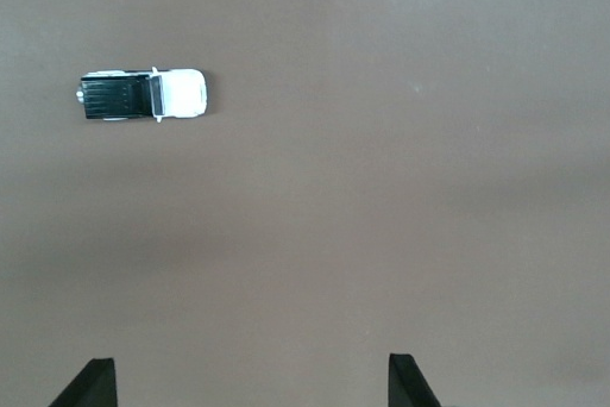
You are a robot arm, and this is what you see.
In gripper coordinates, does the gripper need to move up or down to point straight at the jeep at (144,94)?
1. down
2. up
2
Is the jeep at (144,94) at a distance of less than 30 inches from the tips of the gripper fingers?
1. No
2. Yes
2
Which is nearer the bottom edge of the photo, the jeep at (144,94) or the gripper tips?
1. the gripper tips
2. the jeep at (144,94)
1
